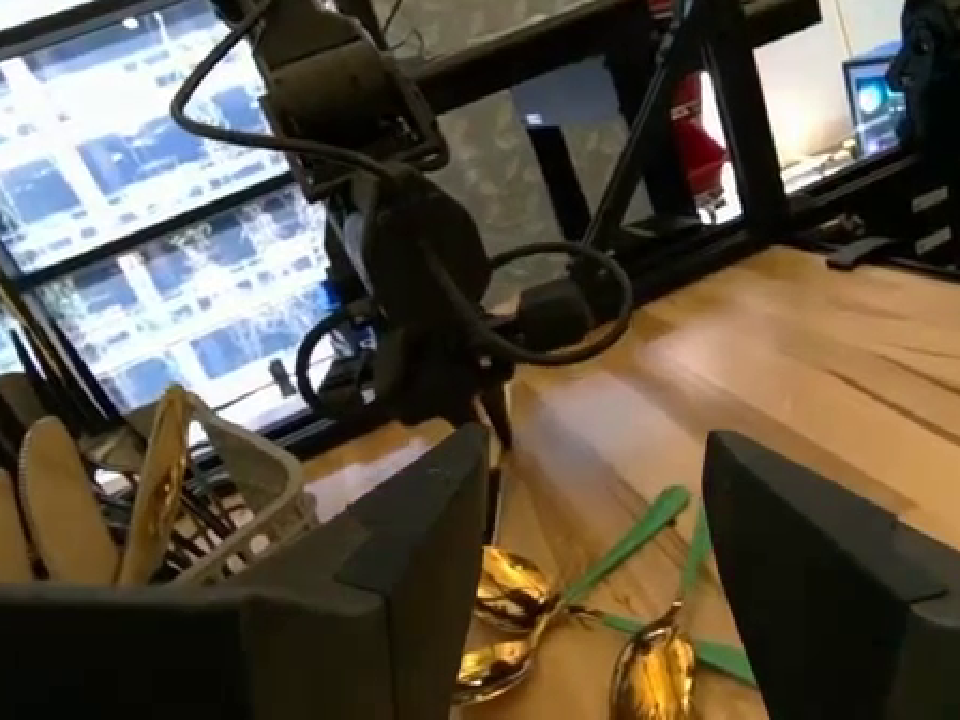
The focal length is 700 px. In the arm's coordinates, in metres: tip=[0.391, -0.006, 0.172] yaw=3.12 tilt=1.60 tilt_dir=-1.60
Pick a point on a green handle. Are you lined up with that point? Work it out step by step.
Green handle: pixel (669, 504)
Where the gripper would land if lowered vertically: below the picture
Gap right in the picture: about 0.000 m
Gap up in the picture: about 0.232 m
Picture right, in the arm's axes = (cos(yaw), sin(yaw)) = (cos(3.12), sin(3.12)) = (-1.000, 0.022)
Picture up, in the arm's axes = (-sin(yaw), cos(yaw)) = (-0.022, -1.000)
Move = gap right * picture right + gap up * picture up = 0.000 * (-1.000, 0.022) + 0.232 * (-0.022, -1.000) = (-0.005, -0.232) m
New position = tip + move = (0.391, -0.006) + (-0.005, -0.232) = (0.386, -0.238) m
Distance to move = sqrt((-0.005)^2 + (-0.232)^2) = 0.232 m
Lined up (within 0.02 m)? 0.232 >= 0.02, so no
